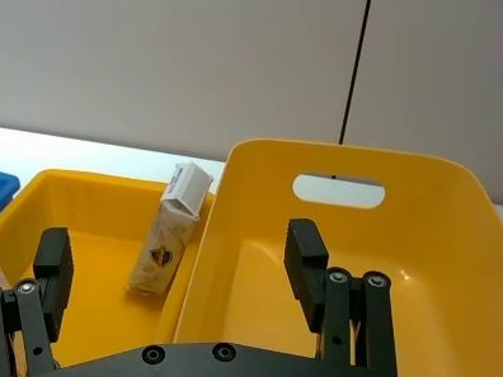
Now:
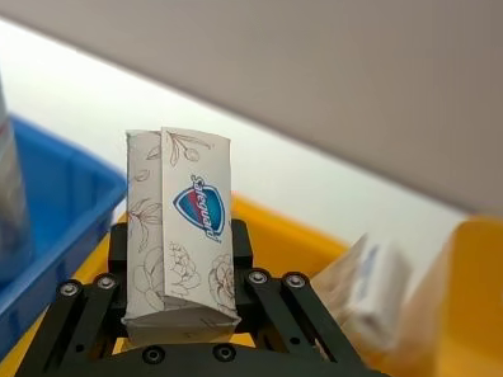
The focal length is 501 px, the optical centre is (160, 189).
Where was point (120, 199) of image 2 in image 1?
[16, 189]
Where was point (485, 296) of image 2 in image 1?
[281, 200]
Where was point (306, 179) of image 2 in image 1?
[168, 173]
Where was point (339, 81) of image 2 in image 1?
[173, 97]
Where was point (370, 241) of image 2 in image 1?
[178, 168]
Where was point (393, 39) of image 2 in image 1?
[195, 58]
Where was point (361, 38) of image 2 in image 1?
[175, 62]
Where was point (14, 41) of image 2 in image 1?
out of view
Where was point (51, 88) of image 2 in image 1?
out of view
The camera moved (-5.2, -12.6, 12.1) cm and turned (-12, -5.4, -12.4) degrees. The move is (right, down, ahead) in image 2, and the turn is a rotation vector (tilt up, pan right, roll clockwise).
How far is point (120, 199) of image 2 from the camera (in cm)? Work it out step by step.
Same point in image 1: (16, 189)
Lens distortion: small
With the camera's turn undone = (16, 189) rotated by (12, 5.4, 12.4) degrees = (77, 58)
Shift in y = 58 - 199 = -141 px
Pixels from centre = 58 - 189 = -131 px
Depth = (focal length · move down - pixels from centre · move ahead) / shift = (501 · (-12.6) - (-131) · 12.1) / (-141) = (-6312.6 - (-1585.1)) / (-141) = -4727.5 / (-141) = 33.5 cm
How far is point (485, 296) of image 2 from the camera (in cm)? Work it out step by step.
Same point in image 1: (281, 200)
Lens distortion: too large to triangulate
Estimated depth ≈ 32.2 cm
